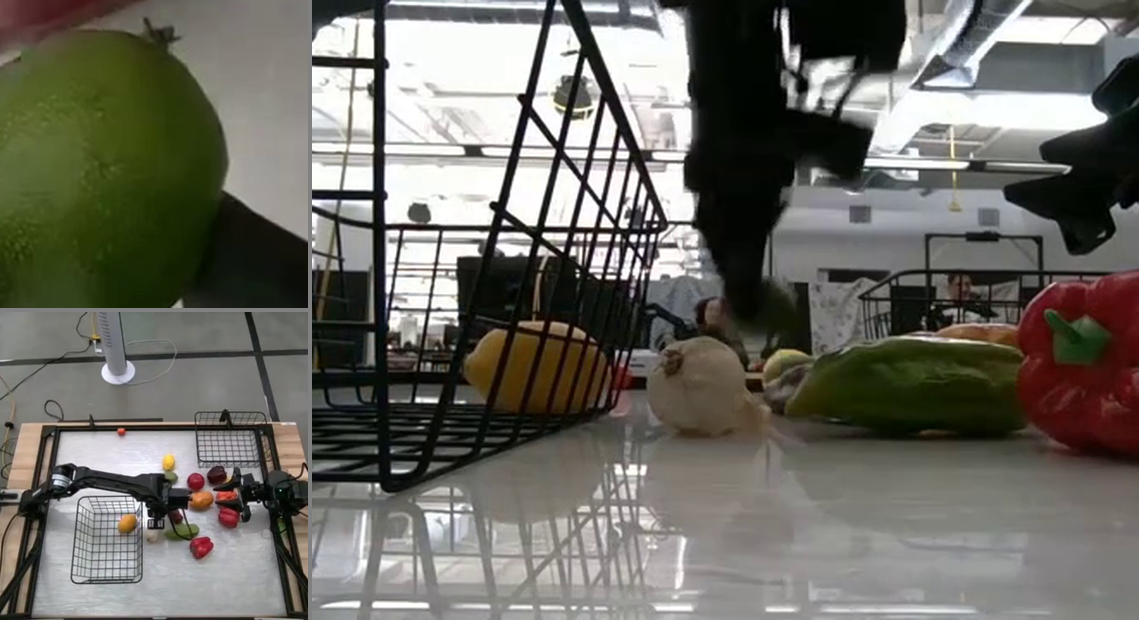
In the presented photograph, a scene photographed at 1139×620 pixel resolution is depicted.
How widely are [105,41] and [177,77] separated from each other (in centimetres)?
1.2

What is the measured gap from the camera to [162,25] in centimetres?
16.6

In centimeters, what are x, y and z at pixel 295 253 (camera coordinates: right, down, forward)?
(1.7, 1.2, 8.3)

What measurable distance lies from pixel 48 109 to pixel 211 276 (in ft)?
0.11

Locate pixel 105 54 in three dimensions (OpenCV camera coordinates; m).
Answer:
(-0.008, -0.015, 0.094)

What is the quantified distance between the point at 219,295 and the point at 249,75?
0.297 feet

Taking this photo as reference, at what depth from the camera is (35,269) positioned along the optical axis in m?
0.09

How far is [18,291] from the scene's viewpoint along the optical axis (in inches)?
3.47

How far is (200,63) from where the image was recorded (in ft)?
0.56

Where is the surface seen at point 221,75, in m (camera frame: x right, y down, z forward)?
(0.017, -0.021, 0.171)

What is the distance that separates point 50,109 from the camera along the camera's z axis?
88mm

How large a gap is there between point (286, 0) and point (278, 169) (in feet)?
0.15

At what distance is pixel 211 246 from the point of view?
3.69 inches

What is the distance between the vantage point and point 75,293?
0.289 ft

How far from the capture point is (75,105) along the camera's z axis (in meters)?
0.09

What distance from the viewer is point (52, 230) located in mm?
85
